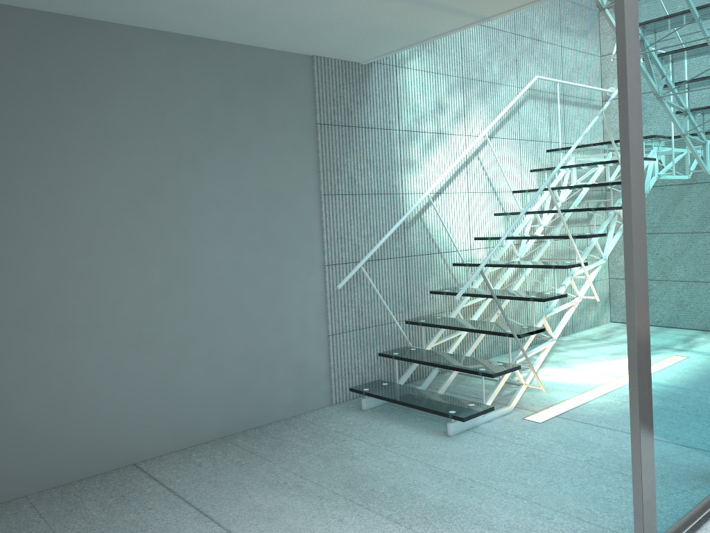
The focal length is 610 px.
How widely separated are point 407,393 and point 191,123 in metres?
1.79

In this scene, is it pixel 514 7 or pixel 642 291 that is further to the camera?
pixel 514 7

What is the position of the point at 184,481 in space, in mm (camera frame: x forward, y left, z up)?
(2583, 719, -992)

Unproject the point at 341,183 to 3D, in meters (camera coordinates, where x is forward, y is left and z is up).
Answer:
(3.61, 0.08, 0.36)

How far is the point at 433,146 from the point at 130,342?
2.31m

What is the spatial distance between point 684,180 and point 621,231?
2.17m

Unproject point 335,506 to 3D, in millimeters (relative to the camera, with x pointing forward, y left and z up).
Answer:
(2282, 71, -969)

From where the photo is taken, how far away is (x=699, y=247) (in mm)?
2069

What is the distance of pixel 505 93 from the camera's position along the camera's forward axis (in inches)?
183

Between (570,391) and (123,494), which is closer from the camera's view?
(123,494)

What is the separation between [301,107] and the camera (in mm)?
3432

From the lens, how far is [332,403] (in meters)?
3.56

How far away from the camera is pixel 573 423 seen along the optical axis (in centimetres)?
303

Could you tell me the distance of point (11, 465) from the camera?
2489 millimetres

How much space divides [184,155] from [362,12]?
42.6 inches

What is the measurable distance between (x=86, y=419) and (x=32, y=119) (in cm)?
130

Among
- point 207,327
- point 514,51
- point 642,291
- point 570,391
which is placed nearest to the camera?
point 642,291

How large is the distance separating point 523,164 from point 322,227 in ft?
6.67

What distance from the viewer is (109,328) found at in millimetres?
2746

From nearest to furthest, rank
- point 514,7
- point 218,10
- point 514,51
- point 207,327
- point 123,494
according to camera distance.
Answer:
point 123,494
point 218,10
point 514,7
point 207,327
point 514,51

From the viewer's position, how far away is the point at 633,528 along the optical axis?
2012mm

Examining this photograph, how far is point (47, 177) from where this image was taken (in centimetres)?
258
